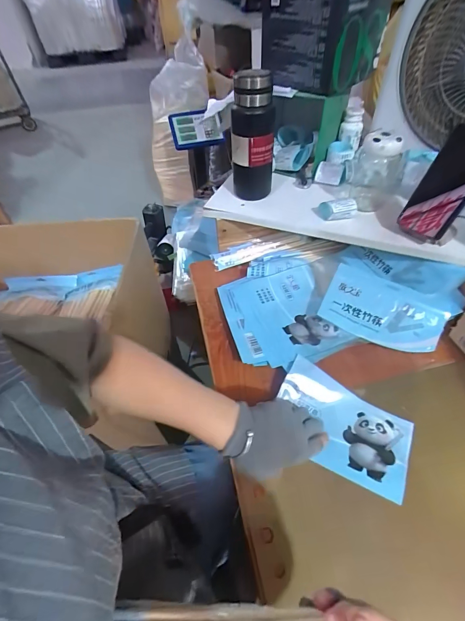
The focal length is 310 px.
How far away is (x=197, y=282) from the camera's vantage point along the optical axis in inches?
26.82

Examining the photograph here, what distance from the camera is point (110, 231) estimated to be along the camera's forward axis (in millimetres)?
736

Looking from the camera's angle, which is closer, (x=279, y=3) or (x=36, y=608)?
(x=36, y=608)

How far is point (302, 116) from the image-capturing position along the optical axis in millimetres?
679

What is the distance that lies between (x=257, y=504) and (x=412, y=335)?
365mm

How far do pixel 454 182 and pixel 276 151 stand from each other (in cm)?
37.9

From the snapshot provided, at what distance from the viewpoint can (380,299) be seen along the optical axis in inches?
21.22

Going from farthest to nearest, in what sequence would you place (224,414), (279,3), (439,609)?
(279,3) → (439,609) → (224,414)

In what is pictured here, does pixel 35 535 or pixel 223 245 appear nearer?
pixel 35 535

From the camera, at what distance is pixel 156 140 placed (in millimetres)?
1488

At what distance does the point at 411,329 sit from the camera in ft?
1.71

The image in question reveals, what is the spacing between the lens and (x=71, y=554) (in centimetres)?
17.8

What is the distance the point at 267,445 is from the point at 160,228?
0.99 metres

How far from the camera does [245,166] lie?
0.60 meters

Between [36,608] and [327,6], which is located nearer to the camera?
[36,608]

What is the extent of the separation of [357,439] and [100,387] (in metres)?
0.36

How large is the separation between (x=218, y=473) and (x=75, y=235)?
62.1 centimetres

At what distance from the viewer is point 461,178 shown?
1.575 feet

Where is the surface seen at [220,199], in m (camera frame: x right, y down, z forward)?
(-0.025, -0.243, 0.670)

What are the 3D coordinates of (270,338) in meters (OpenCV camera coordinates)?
(0.066, 0.049, 0.534)

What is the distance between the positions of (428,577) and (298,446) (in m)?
0.35

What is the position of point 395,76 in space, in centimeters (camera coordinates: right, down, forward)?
(32.9, -47.2, 62.0)

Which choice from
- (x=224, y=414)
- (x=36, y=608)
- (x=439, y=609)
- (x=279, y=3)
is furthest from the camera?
(x=279, y=3)
